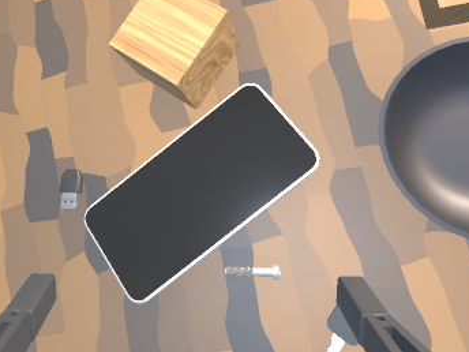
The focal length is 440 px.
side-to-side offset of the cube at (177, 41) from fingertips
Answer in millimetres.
11 mm to the left
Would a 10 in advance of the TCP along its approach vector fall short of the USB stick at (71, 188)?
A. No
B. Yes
A
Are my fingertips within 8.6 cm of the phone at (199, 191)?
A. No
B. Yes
A
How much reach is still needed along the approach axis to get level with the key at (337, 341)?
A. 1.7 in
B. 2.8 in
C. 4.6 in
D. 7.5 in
C
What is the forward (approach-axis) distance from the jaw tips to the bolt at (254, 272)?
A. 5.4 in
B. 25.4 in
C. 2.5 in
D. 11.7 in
A
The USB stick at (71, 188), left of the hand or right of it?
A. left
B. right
A
